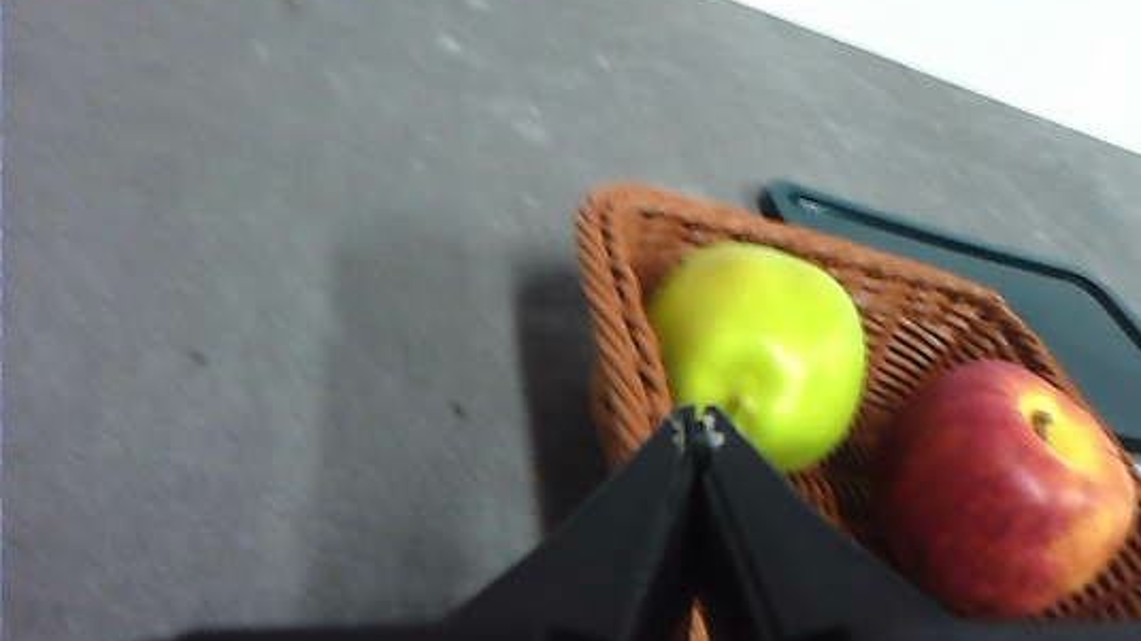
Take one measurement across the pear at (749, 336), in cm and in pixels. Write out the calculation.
True size: about 7.0 cm
Edges: (662, 282), (859, 405)
Size in the image = sqrt((859 - 662)^2 + (405 - 282)^2) = 232 px
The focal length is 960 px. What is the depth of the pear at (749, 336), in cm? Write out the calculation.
Distance from the camera = focal length * true size / size in the image = 960 * 7.0 / 232 = 29.0 cm
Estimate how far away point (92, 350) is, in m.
0.26
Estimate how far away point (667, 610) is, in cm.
10.2
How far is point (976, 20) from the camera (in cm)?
88.6
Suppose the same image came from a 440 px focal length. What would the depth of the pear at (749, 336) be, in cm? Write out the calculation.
Distance from the camera = focal length * true size / size in the image = 440 * 7.0 / 232 = 13.3 cm
